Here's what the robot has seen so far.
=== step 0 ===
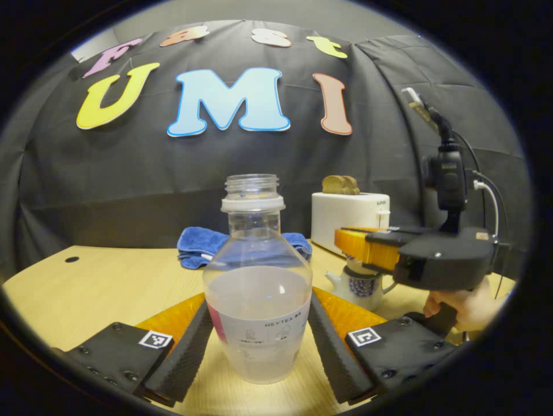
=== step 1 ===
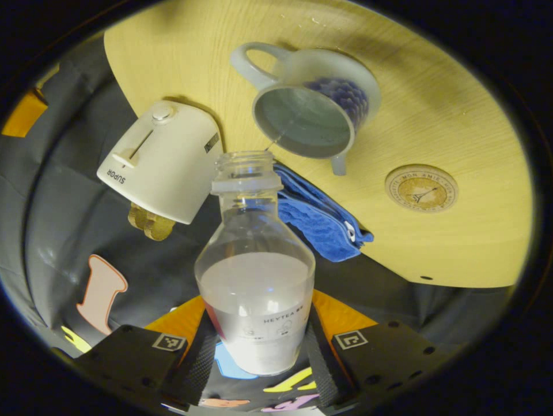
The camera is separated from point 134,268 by 0.353 m.
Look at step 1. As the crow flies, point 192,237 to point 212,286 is 0.384 m.
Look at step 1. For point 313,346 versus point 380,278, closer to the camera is point 313,346.
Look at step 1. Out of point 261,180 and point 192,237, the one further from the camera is point 192,237.
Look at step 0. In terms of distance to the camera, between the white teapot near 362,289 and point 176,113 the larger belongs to point 176,113.
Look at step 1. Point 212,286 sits 0.077 m from the camera.
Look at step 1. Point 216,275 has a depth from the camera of 0.078 m.
